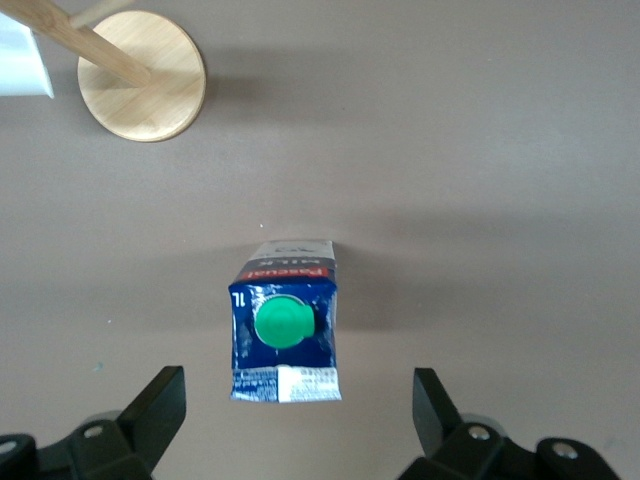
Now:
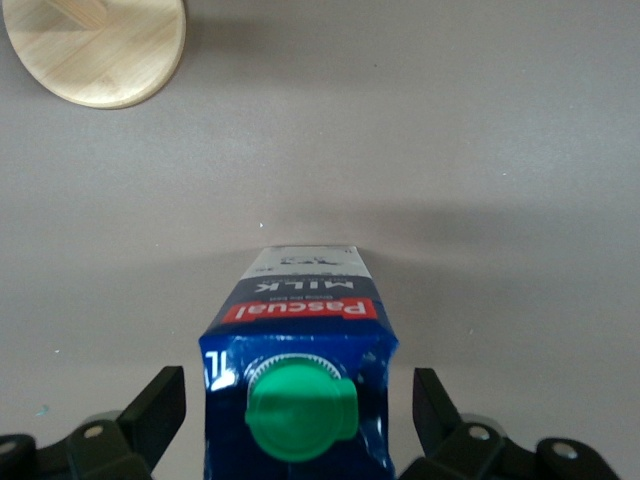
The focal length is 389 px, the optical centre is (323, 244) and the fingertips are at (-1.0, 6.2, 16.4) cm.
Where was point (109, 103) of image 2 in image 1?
[151, 138]
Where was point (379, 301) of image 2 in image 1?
[332, 269]
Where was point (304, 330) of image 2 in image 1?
[285, 282]
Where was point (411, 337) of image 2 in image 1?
[375, 308]
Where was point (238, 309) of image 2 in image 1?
[249, 273]
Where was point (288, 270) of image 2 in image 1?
[279, 254]
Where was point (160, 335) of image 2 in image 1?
[187, 309]
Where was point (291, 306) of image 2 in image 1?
[279, 271]
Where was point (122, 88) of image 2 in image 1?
[161, 127]
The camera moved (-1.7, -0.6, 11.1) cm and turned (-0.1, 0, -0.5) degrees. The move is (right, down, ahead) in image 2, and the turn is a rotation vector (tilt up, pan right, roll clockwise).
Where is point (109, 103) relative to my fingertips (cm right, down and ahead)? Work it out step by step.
Match in image 1: (151, 138)
Lens distortion: small
Without the rotation = (151, 138) rotated by (0.1, 0, 0.5) degrees = (152, 136)
Parallax in x = 152 - 109 = 43 px
Pixels from centre = 152 - 323 = -171 px
Depth = (focal length * move right - pixels from centre * move ahead) / parallax = (389 * (-1.7) - (-171) * 11.1) / 43 = (-661.3 - (-1898.1)) / 43 = 1236.8 / 43 = 28.8 cm
Right of the camera ≈ -16.0 cm
Down from the camera ≈ -10.6 cm
Offset = (right, down, depth) - fingertips = (-16.0, -10.6, 28.8) - (-1.0, 6.2, 16.4) = (-15.0, -16.8, 12.4) cm
Between the fingers? no
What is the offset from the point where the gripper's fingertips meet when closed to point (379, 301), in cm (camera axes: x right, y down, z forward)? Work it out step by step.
Match in image 1: (332, 269)
Lens distortion: small
Without the rotation = (332, 269) rotated by (0.1, 0, 0.5) degrees = (332, 268)
Parallax in x = 332 - 379 = -47 px
Pixels from centre = 332 - 323 = 9 px
Depth = (focal length * move right - pixels from centre * move ahead) / parallax = (389 * (-1.7) - 9 * 11.1) / (-47) = (-661.3 - 99.9) / (-47) = -761.2 / (-47) = 16.2 cm
Right of the camera = (x - centre x) * depth / focal length = (379 - 323) * 16.2 / 389 = 2.3 cm
Down from the camera = (y - centre y) * depth / focal length = (301 - 244) * 16.2 / 389 = 2.4 cm
Offset = (right, down, depth) - fingertips = (2.3, 2.4, 16.2) - (-1.0, 6.2, 16.4) = (3.3, -3.8, -0.2) cm
Between the fingers? no
